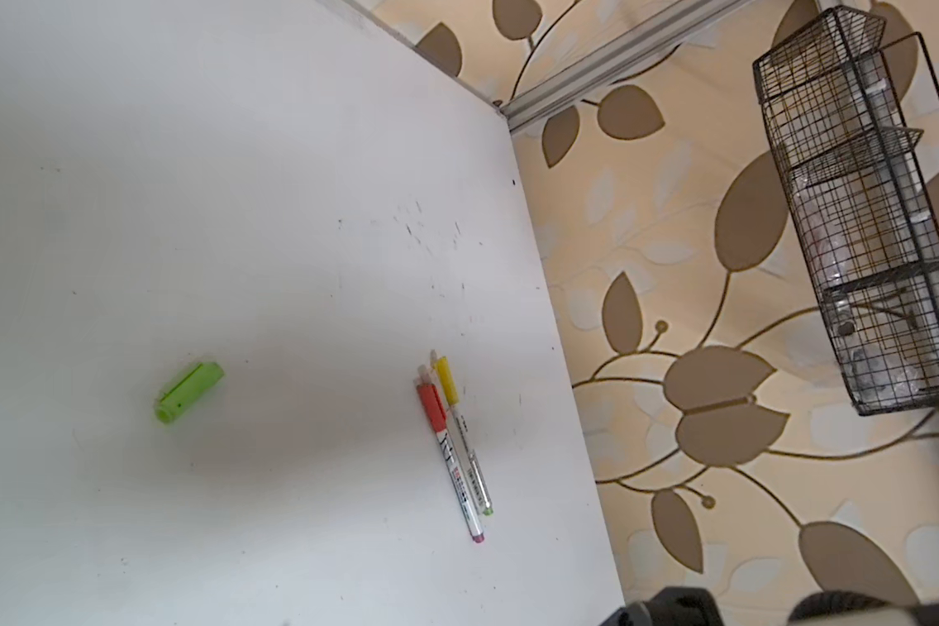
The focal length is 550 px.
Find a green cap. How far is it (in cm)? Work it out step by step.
Location: (202, 377)
Edges: (156, 416), (215, 363)
Apparent size = √((215 - 156)² + (416 - 363)²) = 79 px
True size ≈ 4.1 cm
Depth = focal length · true size / apparent size = 550 · 4.1 / 79 = 28.5 cm
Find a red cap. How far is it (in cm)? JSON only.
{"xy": [427, 391], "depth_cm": 46.7}
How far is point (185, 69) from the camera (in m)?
0.354
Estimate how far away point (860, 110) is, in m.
0.600
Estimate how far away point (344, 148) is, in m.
0.469
